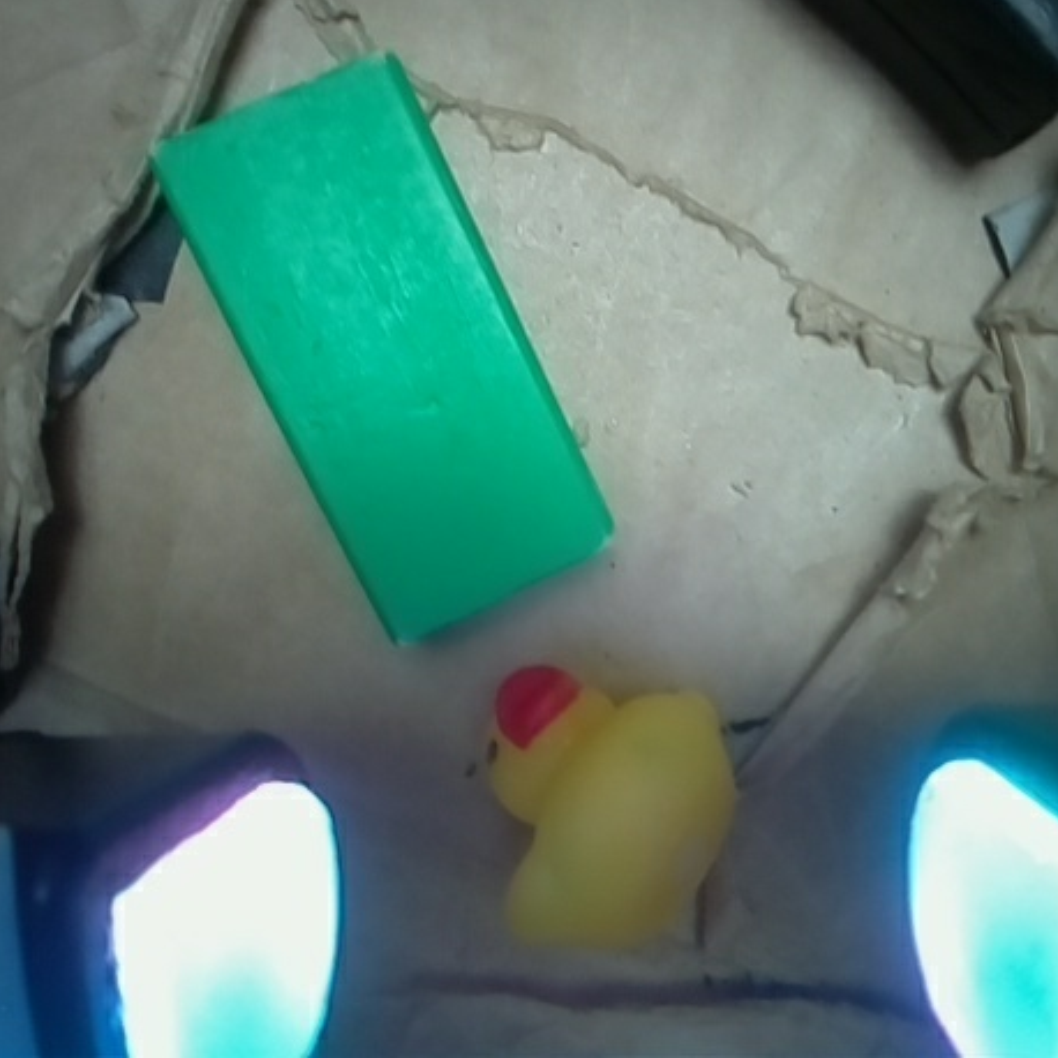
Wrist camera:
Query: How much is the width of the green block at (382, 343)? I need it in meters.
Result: 0.029 m or so.
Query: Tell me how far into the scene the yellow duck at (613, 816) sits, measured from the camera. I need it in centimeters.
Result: Depth: 8.2 cm.
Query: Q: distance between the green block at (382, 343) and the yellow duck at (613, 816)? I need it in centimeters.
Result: That's roughly 5.7 cm.
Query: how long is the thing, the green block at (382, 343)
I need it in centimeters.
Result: Probably 6.1 cm.
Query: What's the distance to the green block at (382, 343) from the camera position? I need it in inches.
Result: It's 3.3 in away.
